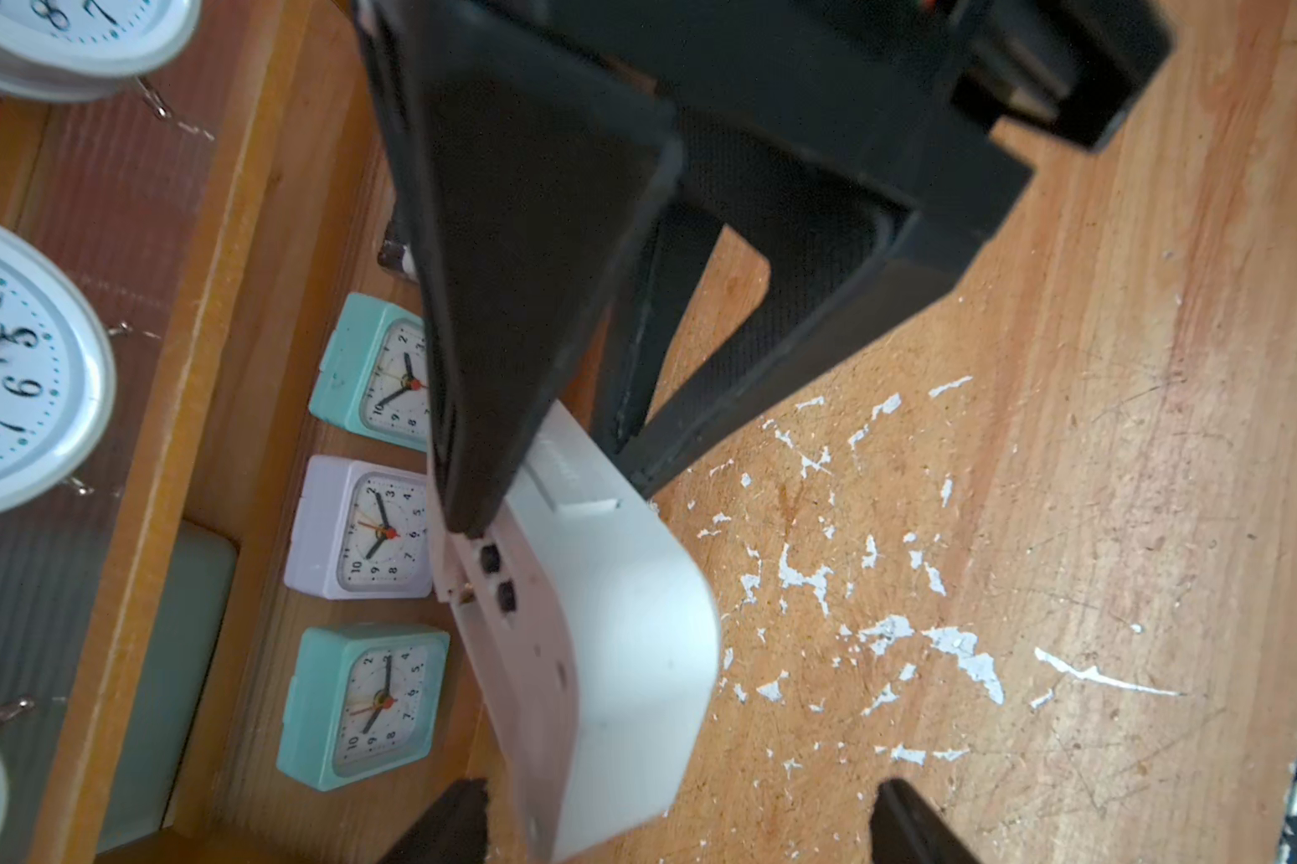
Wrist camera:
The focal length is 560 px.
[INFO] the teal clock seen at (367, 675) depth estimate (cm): 25.1
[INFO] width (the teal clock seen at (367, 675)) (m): 0.066
